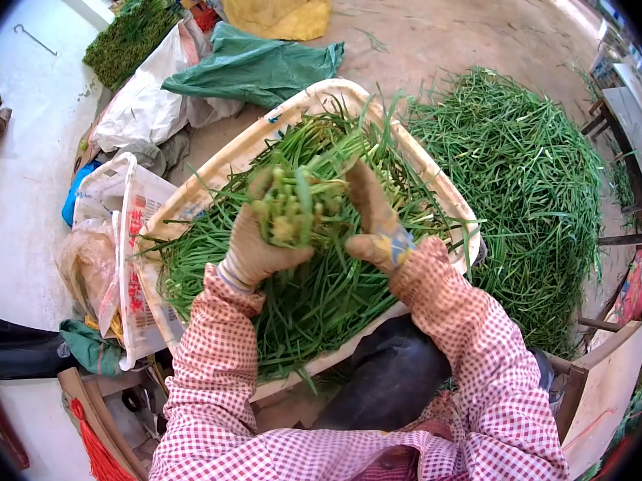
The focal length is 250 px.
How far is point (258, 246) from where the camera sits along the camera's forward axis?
10.40 inches

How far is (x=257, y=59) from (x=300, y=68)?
0.574 feet

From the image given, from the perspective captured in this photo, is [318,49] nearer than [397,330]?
No

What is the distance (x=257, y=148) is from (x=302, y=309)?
0.37 m

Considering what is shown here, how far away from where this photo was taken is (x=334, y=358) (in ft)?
1.27

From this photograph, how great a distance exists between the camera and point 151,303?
479mm

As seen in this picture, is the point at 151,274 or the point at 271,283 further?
the point at 151,274

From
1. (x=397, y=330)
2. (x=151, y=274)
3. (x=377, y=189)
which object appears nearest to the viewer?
(x=377, y=189)

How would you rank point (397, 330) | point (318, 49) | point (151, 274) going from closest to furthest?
point (397, 330) → point (151, 274) → point (318, 49)

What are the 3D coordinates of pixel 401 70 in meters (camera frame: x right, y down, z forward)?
(0.340, -0.702, 0.804)

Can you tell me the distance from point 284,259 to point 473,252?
31.5 centimetres

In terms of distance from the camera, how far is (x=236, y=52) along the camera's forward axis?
739 millimetres

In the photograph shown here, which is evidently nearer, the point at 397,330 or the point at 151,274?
the point at 397,330

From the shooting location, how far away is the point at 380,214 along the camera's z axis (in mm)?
286

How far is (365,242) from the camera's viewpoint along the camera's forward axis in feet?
0.79

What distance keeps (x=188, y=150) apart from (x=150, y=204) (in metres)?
0.40

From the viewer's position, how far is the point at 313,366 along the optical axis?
39.2cm

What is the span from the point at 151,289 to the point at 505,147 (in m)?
1.03

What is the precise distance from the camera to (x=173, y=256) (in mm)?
571

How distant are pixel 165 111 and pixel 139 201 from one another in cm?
53.0

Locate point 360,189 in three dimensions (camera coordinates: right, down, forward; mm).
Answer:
(50, -64, 306)

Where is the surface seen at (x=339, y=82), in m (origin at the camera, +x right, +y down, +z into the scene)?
(0.043, -0.340, 0.451)

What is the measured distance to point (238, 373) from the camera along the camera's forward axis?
0.951 feet
